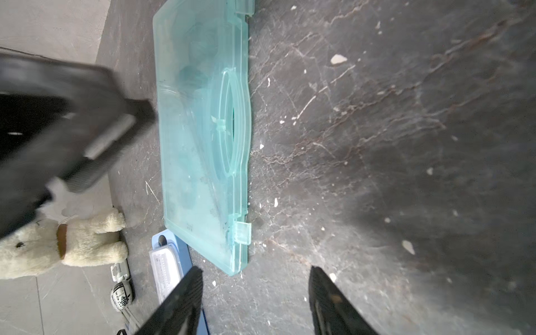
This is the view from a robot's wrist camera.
Please tell me the depth of the teal case near [200, 29] as seen from the camera. Roughly is fine.
19 centimeters
Determine the left-right offset of the teal case near [200, 29] from the fingertips. Roughly is fine.
6 centimeters to the left
How far above or below the gripper's pointing line is the teal case near [200, 29] in the wrist camera image? Roughly is fine.
12 centimeters up
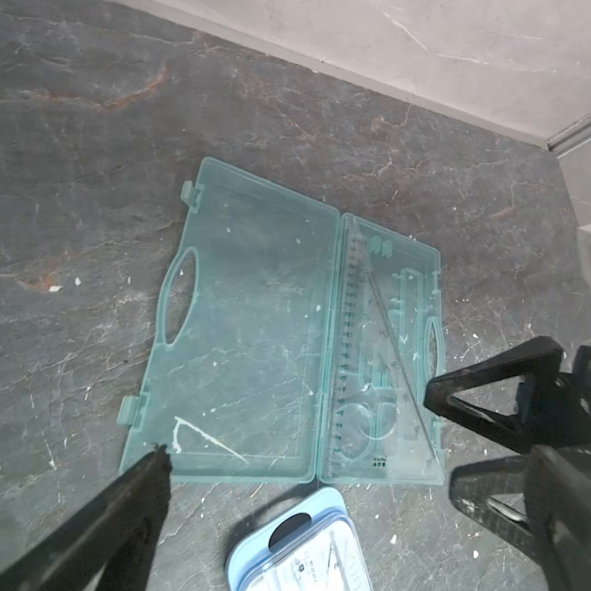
Please tell me the depth of the lid near [228, 400] as seen from the camera. Roughly is fine.
30 centimeters
Determine the left-right offset of the lid near [228, 400] from the fingertips. Roughly is fine.
10 centimeters to the left
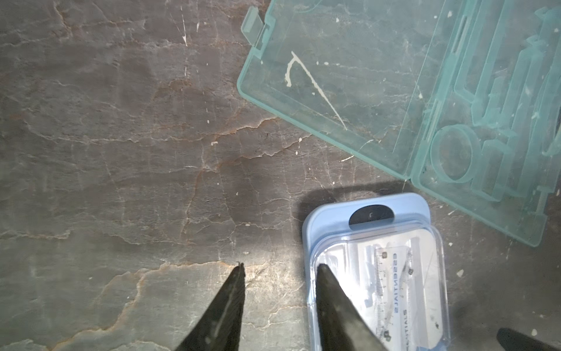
Please tell me the depth of the lid near [382, 257] as seen from the camera. Roughly is fine.
14 centimeters
Determine the left-right offset of the lid near [382, 257] from the fingertips. Roughly is fine.
7 centimeters to the right
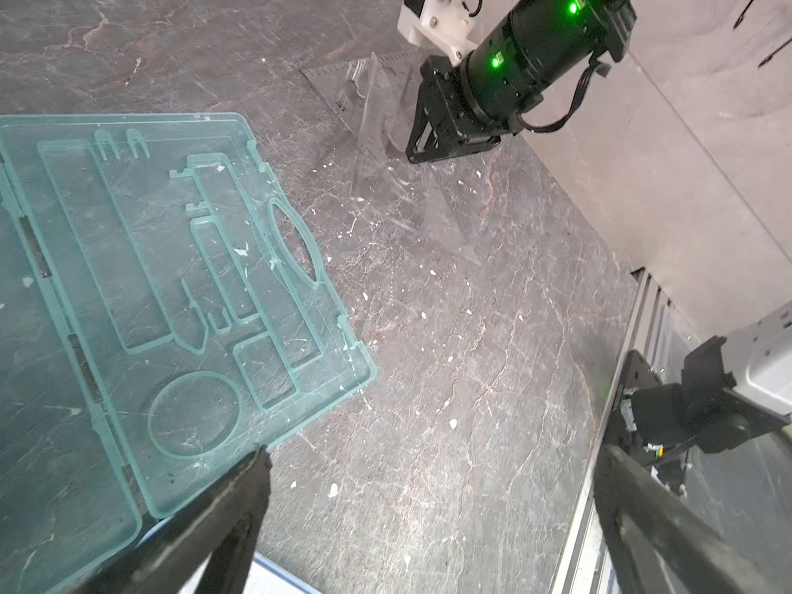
Please tell me the depth of the lid near [46, 508] as seen from the camera. Roughly is fine.
16 centimeters
Determine the left-right offset of the lid near [46, 508] from the fingertips. Roughly is fine.
19 centimeters to the left
